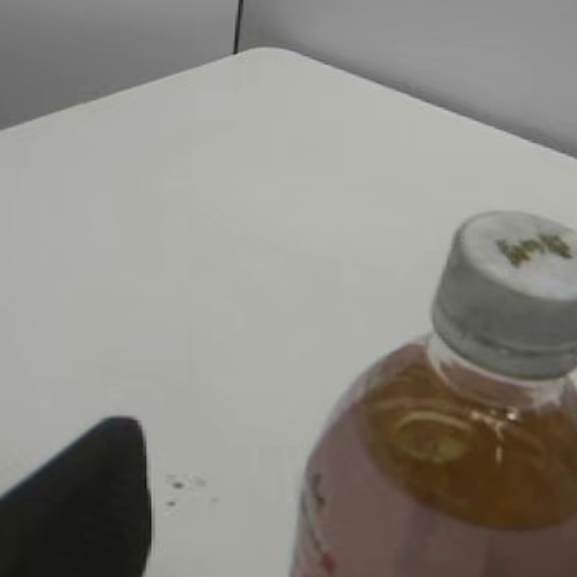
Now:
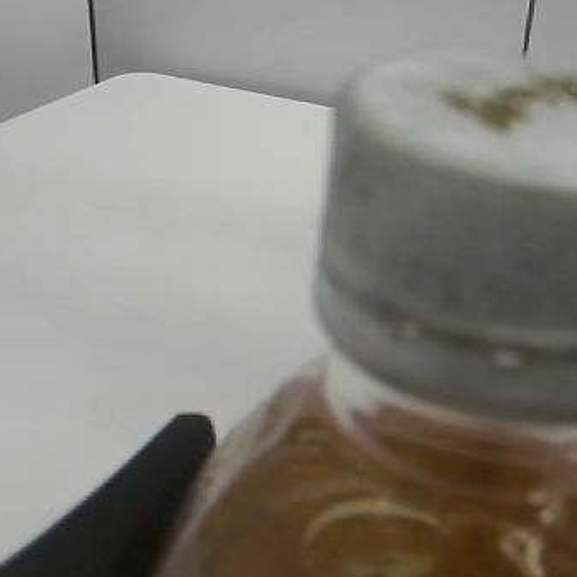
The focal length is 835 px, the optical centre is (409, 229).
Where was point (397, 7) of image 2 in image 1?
[510, 24]
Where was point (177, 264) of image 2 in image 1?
[294, 222]
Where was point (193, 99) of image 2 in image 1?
[319, 75]
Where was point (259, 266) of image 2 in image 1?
[357, 235]
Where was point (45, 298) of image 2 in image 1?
[192, 232]
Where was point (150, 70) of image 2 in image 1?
[285, 40]
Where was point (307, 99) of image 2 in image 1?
[416, 89]
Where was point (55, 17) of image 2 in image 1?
out of view
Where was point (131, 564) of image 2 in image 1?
on the gripper
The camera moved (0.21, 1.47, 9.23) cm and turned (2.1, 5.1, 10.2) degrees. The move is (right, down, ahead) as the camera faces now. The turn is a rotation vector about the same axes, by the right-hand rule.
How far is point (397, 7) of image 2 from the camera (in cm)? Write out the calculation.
Match in image 1: (510, 24)
Lens distortion: small
With the camera's turn undone = (510, 24) rotated by (-2.1, -5.1, -10.2) degrees = (400, 49)
Shift in y = 49 − 7 = 42 px
Pixels from centre = 49 − 229 = -180 px
Depth = (focal length × move down − pixels from centre × move ahead) ÷ shift = (835 × 1.47 − (-180) × 9.23) ÷ 42 = (1227.45 − (-1661.4)) ÷ 42 = 2888.85 ÷ 42 = 68.8 cm
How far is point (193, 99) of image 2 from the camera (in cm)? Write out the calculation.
Match in image 1: (319, 75)
Lens distortion: small
With the camera's turn undone = (319, 75) rotated by (-2.1, -5.1, -10.2) degrees = (220, 129)
Shift in y = 129 − 99 = 30 px
Pixels from centre = 129 − 229 = -100 px
Depth = (focal length × move down − pixels from centre × move ahead) ÷ shift = (835 × 1.47 − (-100) × 9.23) ÷ 30 = (1227.45 − (-923)) ÷ 30 = 2150.45 ÷ 30 = 71.7 cm
